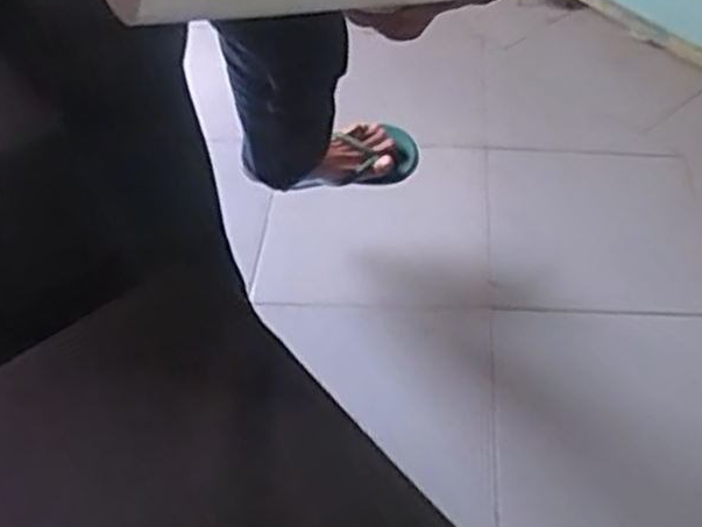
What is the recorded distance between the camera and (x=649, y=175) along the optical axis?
5.696 ft

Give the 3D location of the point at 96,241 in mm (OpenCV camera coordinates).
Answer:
(-179, -19, 641)

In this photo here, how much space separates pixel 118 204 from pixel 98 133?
0.054m

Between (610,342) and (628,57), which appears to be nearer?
(610,342)

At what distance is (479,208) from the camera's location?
1558 mm

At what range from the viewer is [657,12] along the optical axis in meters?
1.753

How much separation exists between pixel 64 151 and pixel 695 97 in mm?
1555

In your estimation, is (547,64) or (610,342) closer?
(610,342)

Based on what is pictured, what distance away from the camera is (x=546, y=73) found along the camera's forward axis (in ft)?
6.202

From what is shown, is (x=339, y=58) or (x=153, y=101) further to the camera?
(x=339, y=58)

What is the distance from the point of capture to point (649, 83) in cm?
183.7

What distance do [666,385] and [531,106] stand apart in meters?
0.764

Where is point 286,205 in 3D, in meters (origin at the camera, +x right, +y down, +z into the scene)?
(-0.110, -0.110, 1.564)

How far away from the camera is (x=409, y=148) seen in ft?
4.500

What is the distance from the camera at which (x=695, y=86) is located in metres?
1.804

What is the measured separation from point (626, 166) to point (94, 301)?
1370mm

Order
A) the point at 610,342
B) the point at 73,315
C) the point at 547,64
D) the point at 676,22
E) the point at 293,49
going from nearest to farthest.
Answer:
the point at 73,315 → the point at 293,49 → the point at 610,342 → the point at 676,22 → the point at 547,64

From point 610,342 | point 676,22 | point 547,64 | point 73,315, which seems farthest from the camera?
point 547,64

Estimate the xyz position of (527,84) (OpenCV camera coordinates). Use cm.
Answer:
(41.1, -41.5, 189.0)

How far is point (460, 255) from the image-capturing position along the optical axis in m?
1.524

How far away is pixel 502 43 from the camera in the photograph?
193.0cm

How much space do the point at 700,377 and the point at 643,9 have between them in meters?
0.876

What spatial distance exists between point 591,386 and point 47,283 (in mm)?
987
